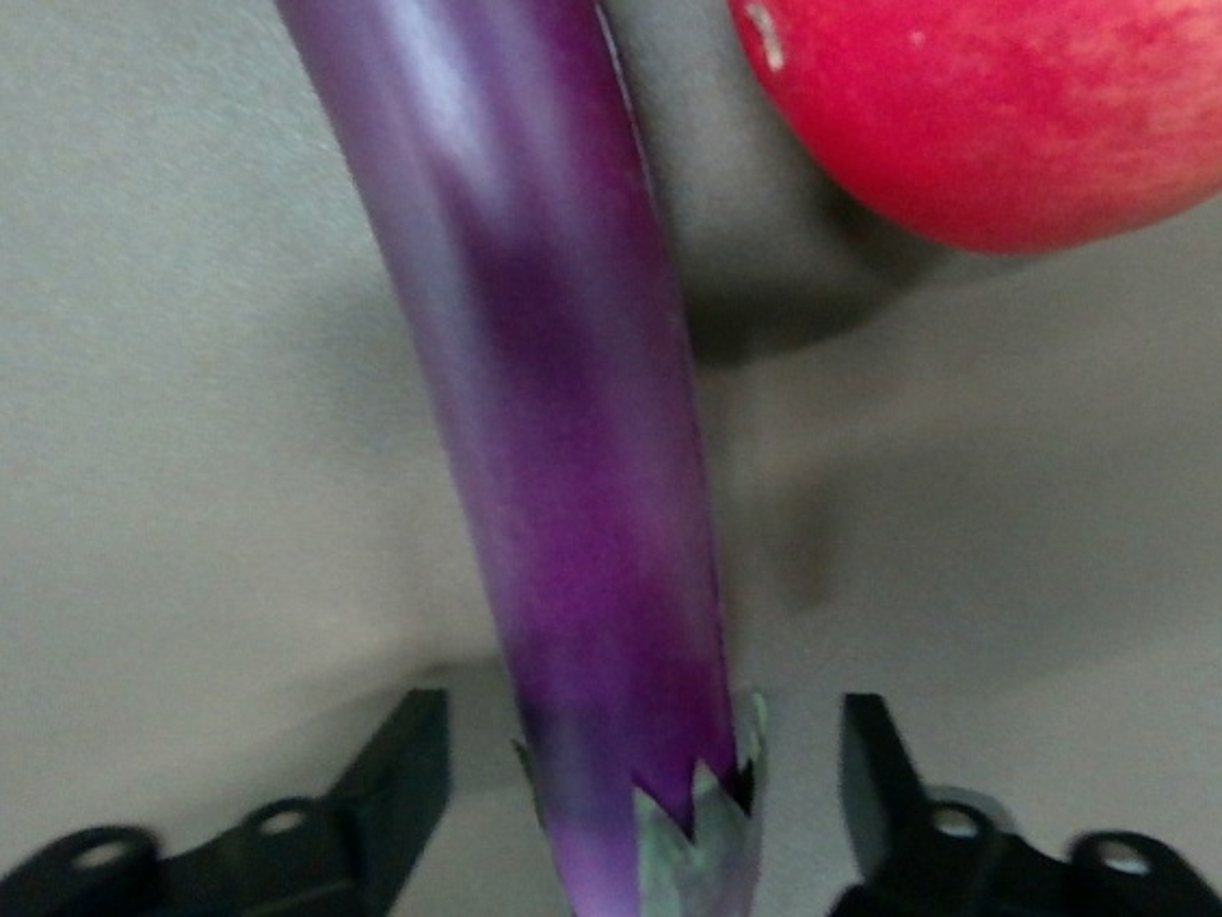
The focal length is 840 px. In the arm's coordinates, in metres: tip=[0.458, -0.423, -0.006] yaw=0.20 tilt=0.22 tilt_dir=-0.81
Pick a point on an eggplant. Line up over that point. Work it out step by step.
Eggplant: pixel (541, 355)
Where the gripper would land: (646, 724)
Error right in the image ≈ -0.012 m
Error up in the image ≈ 0.081 m
Image right, in the arm's axes = (cos(yaw), sin(yaw)) = (cos(0.20), sin(0.20)) = (0.980, 0.199)
Image up, in the arm's axes = (-sin(yaw), cos(yaw)) = (-0.199, 0.980)
Move = error right * image right + error up * image up = -0.012 * (0.980, 0.199) + 0.081 * (-0.199, 0.980) = (-0.028, 0.077) m
Goal = tip + move = (0.458, -0.423) + (-0.028, 0.077) = (0.430, -0.346) m
Length of the move = sqrt((-0.028)^2 + 0.077^2) = 0.082 m
Lined up to begin with (within 0.02 m)? 0.082 >= 0.02, so no
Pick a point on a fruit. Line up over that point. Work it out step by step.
Fruit: pixel (1060, 31)
Where the gripper would land: (646, 724)
Error right in the image ≈ 0.041 m
Error up in the image ≈ 0.116 m
Image right, in the arm's axes = (cos(yaw), sin(yaw)) = (cos(0.20), sin(0.20)) = (0.980, 0.199)
Image up, in the arm's axes = (-sin(yaw), cos(yaw)) = (-0.199, 0.980)
Move = error right * image right + error up * image up = 0.041 * (0.980, 0.199) + 0.116 * (-0.199, 0.980) = (0.017, 0.122) m
Goal = tip + move = (0.458, -0.423) + (0.017, 0.122) = (0.475, -0.301) m
Length of the move = sqrt(0.017^2 + 0.122^2) = 0.123 m
Lined up to begin with (within 0.02 m)? 0.123 >= 0.02, so no
